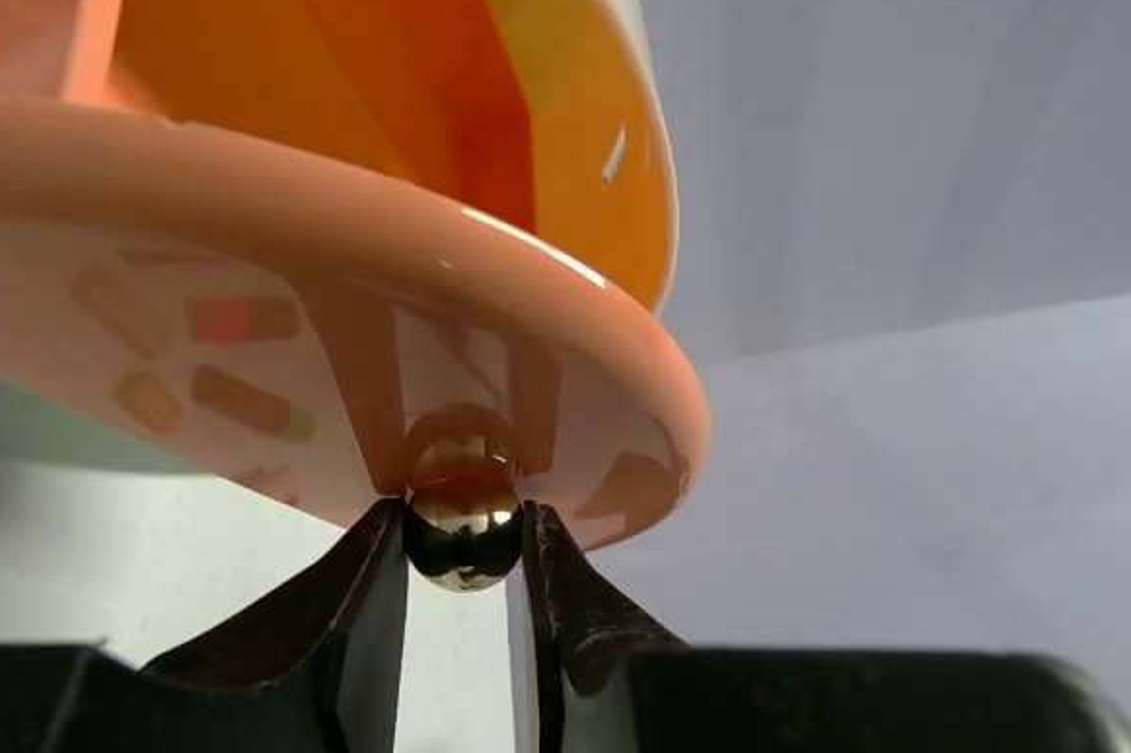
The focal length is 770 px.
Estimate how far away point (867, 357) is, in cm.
93.6
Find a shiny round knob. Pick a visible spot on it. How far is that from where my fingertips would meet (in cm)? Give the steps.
Where the fingertips would meet: pixel (465, 519), depth ≈ 14.9 cm
Shiny round knob: pixel (462, 524), depth ≈ 13.2 cm
Forward = object depth − fingertip depth = 13.2 − 14.9 = -1.7 cm
Right of the fingertips ≈ 0.0 cm
Down from the fingertips ≈ -0.1 cm
Distance = √(forward² + right² + down²) = √((-1.7)² + 0.0² + (-0.1)²) = 1.7 cm
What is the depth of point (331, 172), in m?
0.077
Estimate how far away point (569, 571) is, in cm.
10.5
